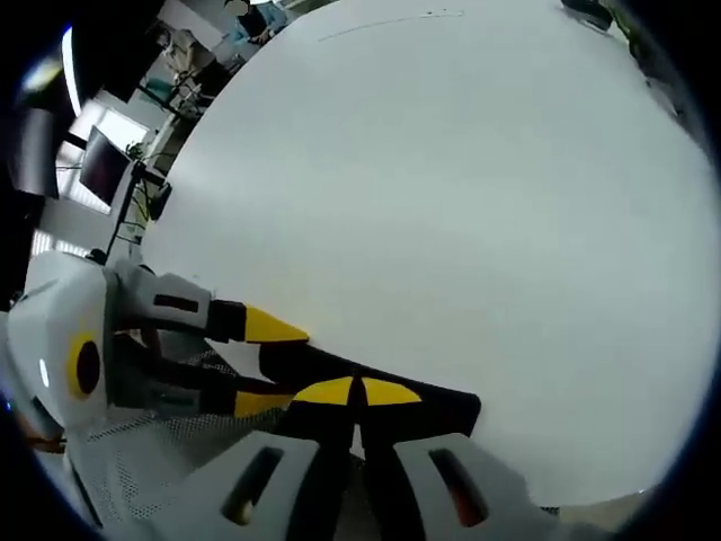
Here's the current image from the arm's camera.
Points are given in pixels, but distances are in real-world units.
> Please compute the straight-line distance between pixel (455, 378) and pixel (417, 201). Roughly is fine. Write numbers in words.
Eleven centimetres
> What's the front-to-back distance from pixel (417, 201) to pixel (382, 113), relative to the camera? Roughly is fine. Write numbers in words.
Three centimetres
> What distance separates pixel (237, 136) from the camera? Roughly is fine. Write numbers in words.
Thirty-one centimetres
> Estimate, in the real 3D scene, the distance from pixel (382, 113) to pixel (425, 107). Roughly is fine. Write numbers in words.
Four centimetres
> Straight-line distance, pixel (355, 327) to pixel (461, 148)? Roughly is fine. Write numbers in words.
Fifteen centimetres
> Is it the case that pixel (355, 327) is closer to the camera than pixel (455, 378)? (Y/N)
N
> In this picture, how far from the camera is pixel (461, 148)? Roughly is fine. Write numbers in words.
Fourteen centimetres
> what is distance of pixel (425, 107) to the camera
Roughly is fine. Write numbers in words.
Sixteen centimetres
